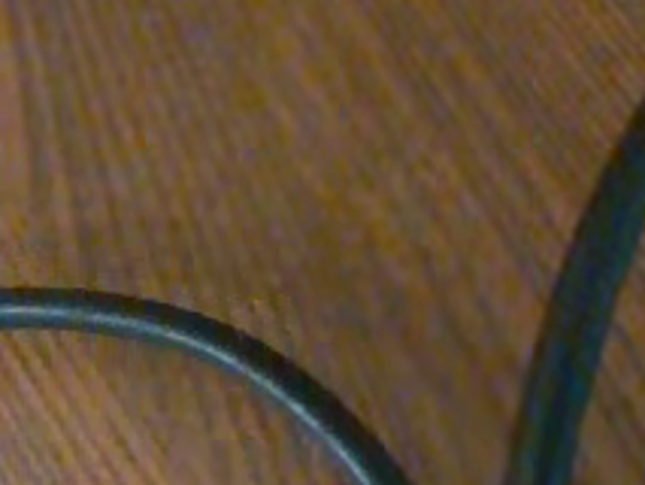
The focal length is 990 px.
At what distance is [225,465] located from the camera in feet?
0.467

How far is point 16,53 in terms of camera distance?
18.6 centimetres

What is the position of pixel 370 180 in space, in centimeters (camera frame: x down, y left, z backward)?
(-1.0, -0.8, -15.6)

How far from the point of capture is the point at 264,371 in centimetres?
14.3

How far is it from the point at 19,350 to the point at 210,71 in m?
0.054

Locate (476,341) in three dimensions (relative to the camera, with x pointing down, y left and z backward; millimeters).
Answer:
(14, -22, -140)

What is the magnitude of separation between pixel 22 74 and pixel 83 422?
0.065 metres

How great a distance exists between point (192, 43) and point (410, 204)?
5.0 centimetres

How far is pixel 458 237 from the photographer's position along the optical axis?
147mm

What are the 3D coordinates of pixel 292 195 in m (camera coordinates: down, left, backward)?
(-0.007, 0.004, -0.158)

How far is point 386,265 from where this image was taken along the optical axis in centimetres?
14.9

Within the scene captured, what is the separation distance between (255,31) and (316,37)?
1.1cm

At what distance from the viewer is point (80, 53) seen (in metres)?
0.182

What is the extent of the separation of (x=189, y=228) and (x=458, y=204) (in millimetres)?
42

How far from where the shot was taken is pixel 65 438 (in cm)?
15.1

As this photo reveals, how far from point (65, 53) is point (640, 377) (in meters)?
0.113

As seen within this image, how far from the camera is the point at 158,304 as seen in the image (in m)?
0.152

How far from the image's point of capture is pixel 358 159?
15.8 cm
